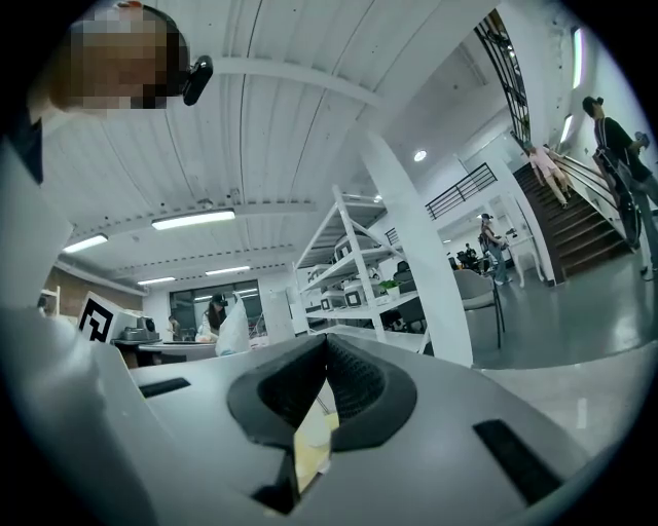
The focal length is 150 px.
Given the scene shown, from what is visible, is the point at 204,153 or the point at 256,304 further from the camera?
the point at 256,304

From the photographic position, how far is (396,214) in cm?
121.5

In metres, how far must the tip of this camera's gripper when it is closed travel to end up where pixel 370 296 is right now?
0.916

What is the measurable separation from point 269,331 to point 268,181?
465.9 cm

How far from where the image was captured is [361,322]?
3.391 metres

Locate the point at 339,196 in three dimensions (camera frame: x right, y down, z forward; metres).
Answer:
(0.073, -0.483, 1.144)

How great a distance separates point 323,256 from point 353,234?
1.353 m

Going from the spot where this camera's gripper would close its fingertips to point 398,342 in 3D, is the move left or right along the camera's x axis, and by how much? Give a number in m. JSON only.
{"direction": "right", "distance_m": 0.628}

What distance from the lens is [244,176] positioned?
172.7cm

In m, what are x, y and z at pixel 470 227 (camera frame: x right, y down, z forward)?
(5.965, -1.360, 5.232)

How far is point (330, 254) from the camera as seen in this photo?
241.3 cm

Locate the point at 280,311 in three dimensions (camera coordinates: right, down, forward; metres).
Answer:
(-1.740, 1.820, 5.096)

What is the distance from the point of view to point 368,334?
1.778 meters

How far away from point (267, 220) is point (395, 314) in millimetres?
2802

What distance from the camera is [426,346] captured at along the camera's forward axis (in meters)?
1.480

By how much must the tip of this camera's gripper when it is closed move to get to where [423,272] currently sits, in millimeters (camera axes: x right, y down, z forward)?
(707, 48, 965)

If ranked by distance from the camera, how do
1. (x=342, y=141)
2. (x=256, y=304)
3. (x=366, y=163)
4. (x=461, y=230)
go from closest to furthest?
(x=366, y=163) → (x=342, y=141) → (x=256, y=304) → (x=461, y=230)

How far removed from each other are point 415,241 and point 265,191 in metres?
2.120

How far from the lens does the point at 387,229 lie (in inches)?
265.89

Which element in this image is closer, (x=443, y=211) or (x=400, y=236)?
(x=400, y=236)

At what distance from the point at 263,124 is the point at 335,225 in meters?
1.279

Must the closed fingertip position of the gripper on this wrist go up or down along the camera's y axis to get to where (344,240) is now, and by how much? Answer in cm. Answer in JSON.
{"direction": "up", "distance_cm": 21.7}

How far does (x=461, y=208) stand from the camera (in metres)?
4.609

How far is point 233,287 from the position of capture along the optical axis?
4893 millimetres

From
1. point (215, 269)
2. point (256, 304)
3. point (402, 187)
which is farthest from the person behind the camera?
point (256, 304)

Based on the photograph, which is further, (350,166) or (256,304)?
(256,304)

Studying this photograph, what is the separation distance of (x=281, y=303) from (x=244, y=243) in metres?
2.599
